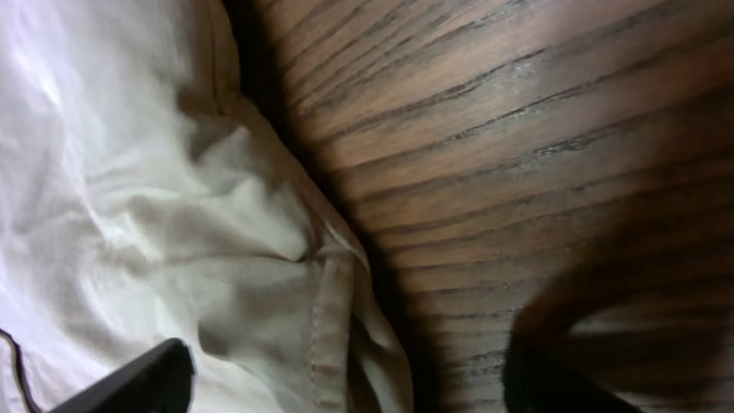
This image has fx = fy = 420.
- lens-to-pixel x=304, y=344 distance: 0.104 metres
- camera-nearest of pixel x=283, y=91 and pixel x=698, y=118: Pixel x=698, y=118
- nearest pick (pixel x=218, y=119, pixel x=576, y=143): Pixel x=576, y=143
- point-to-point distance pixel x=698, y=118–pixel x=340, y=9: 0.072 metres
